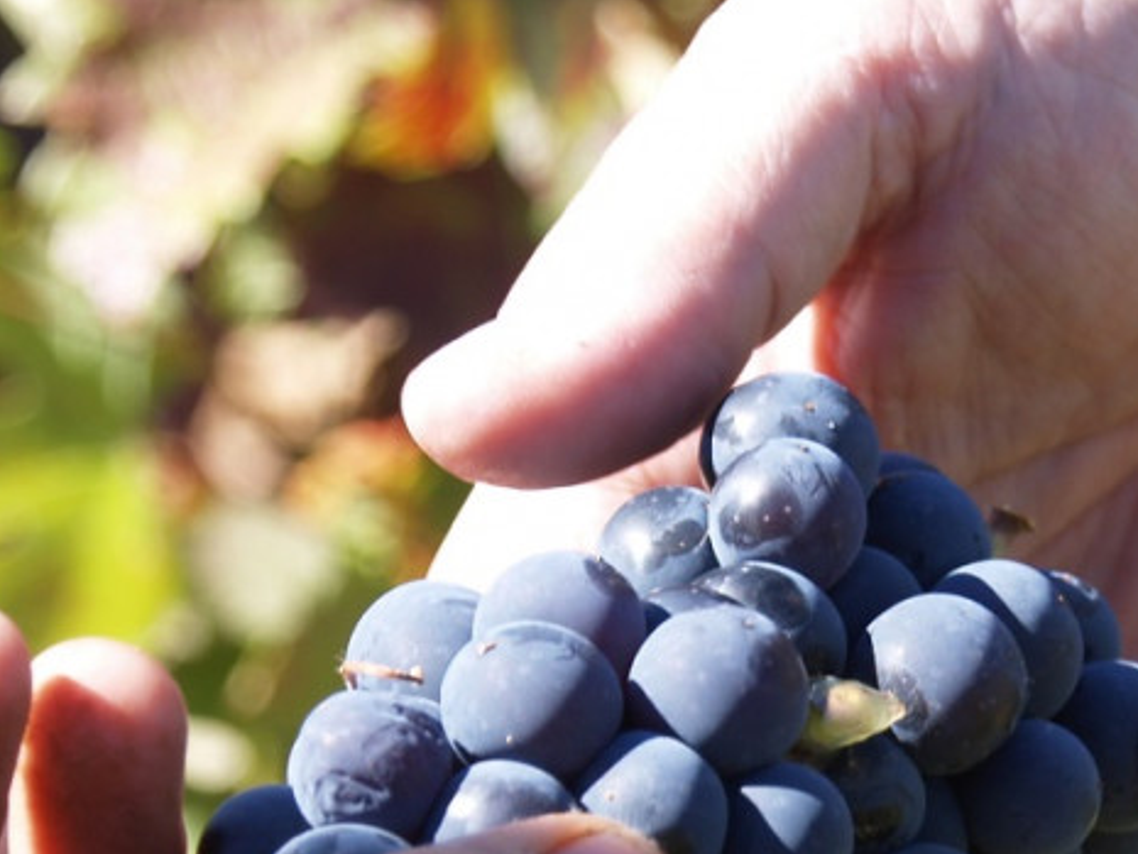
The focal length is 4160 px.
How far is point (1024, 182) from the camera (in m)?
0.436
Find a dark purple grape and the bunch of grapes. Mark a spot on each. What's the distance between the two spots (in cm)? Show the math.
Dark purple grape: pixel (723, 686), depth ≈ 35.9 cm
Bunch of grapes: pixel (759, 762), depth ≈ 36.4 cm
Difference across the image ≈ 0.7 cm
Depth difference = 36.4 - 35.9 = 0.5 cm
Distance = √(difference across the image² + depth difference²) = √(0.7² + 0.5²) = 0.9 cm
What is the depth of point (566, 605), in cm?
36.6
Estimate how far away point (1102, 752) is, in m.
0.391
